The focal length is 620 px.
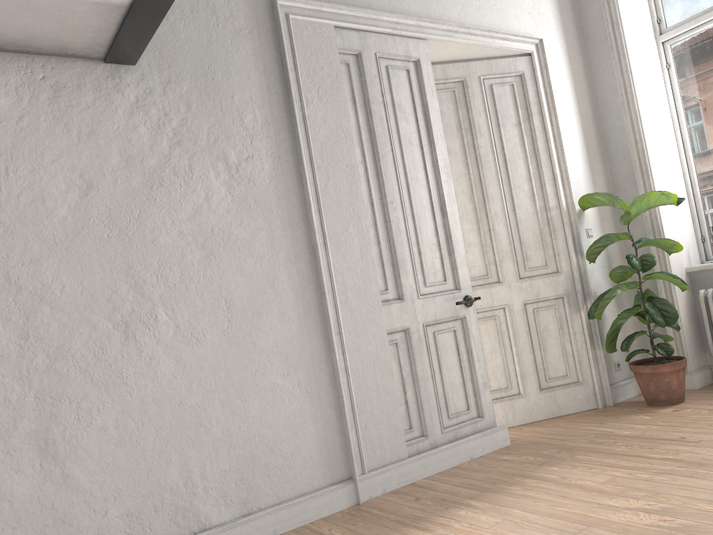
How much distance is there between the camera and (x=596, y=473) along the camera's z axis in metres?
3.24

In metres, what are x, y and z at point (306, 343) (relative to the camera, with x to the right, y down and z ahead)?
(-0.28, 0.39, 3.41)

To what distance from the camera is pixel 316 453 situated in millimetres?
3347

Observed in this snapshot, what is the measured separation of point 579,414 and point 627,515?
81.4 inches

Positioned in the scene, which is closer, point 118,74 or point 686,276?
point 118,74

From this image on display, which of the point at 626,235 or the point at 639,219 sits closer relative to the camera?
the point at 626,235

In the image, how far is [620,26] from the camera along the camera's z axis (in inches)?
197

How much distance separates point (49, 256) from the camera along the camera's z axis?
109 inches

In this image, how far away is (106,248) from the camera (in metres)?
2.90

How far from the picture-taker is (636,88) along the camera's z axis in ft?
16.3

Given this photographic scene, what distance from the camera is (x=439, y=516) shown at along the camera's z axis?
301cm

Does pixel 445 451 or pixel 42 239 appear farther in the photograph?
pixel 445 451

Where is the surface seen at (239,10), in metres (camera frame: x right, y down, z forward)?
(-0.66, -1.47, 3.47)

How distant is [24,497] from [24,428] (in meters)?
0.28

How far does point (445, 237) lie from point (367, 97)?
1045 millimetres

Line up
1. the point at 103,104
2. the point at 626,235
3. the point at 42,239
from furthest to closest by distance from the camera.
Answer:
the point at 626,235
the point at 103,104
the point at 42,239

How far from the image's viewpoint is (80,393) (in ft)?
9.02

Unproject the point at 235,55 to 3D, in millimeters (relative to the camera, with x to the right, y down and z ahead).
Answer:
(-669, -1204, 3419)

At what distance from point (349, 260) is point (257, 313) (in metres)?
0.67

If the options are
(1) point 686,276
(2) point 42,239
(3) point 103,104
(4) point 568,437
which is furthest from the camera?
(1) point 686,276

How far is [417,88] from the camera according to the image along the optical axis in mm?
4199

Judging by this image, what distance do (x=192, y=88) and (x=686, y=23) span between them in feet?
13.5

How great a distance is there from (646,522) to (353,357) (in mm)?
1676
